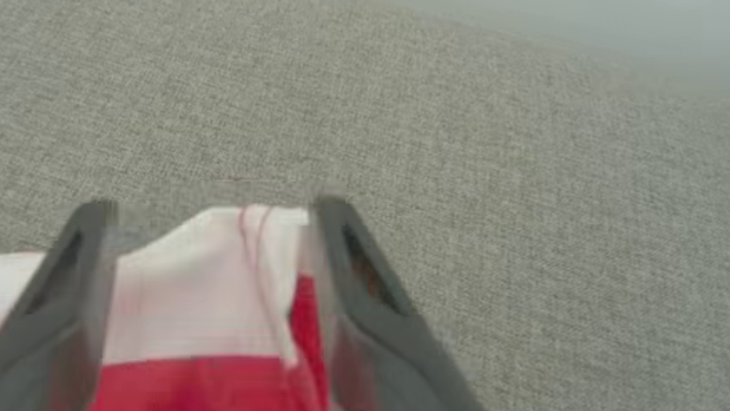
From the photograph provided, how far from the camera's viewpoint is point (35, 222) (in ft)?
0.51

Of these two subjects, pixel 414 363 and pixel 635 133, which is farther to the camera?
pixel 635 133

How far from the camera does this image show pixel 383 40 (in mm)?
223

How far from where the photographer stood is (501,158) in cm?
20.3

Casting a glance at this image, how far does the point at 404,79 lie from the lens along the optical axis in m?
0.21

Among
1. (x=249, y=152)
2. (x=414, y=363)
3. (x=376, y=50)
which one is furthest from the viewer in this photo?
(x=376, y=50)

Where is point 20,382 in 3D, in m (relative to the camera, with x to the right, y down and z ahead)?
(-0.038, 0.020, 0.069)

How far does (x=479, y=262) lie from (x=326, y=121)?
0.06m

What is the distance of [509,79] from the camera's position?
226 millimetres

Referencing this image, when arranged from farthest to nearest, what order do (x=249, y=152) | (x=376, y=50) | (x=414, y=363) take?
(x=376, y=50) → (x=249, y=152) → (x=414, y=363)

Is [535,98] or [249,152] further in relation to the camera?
[535,98]

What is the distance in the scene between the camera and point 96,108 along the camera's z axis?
0.18 metres

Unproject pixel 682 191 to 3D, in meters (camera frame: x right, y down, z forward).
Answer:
(0.090, -0.004, 0.214)

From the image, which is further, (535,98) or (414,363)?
(535,98)

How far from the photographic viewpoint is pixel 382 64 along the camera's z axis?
0.22 meters

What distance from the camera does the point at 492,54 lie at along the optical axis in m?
0.23

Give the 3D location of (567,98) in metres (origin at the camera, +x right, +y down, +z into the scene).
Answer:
(0.062, -0.034, 0.227)

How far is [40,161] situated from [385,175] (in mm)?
92

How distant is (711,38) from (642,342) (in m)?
0.30

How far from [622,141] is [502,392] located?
0.320 feet

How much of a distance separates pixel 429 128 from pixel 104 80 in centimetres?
9.5

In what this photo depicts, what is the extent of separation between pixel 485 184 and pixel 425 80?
4.1 cm

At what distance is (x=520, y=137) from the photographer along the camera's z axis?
21.0 centimetres
